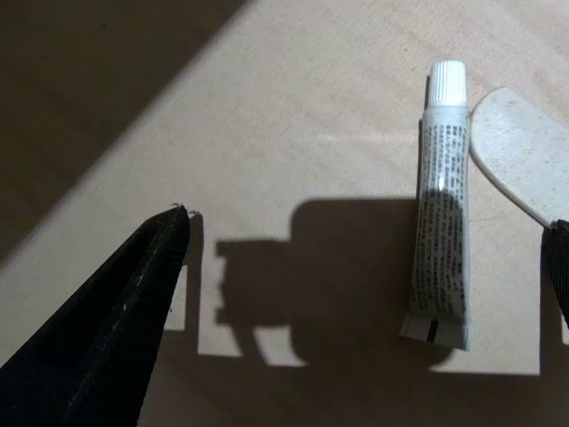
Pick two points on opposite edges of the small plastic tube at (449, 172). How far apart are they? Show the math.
Real size ≈ 7.2 cm
Opposite edges: (434, 344), (460, 62)
Size in pixels = √((460 − 434)² + (344 − 62)²) = 283 px
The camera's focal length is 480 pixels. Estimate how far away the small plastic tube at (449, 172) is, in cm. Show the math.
Distance = focal length × real size ÷ size in pixels = 480 × 7.2 ÷ 283 = 12.2 cm
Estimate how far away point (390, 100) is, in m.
0.127
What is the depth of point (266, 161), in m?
0.129
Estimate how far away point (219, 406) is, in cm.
13.0
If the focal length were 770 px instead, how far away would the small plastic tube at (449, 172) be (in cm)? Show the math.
Distance = focal length × real size ÷ size in pixels = 770 × 7.2 ÷ 283 = 19.6 cm
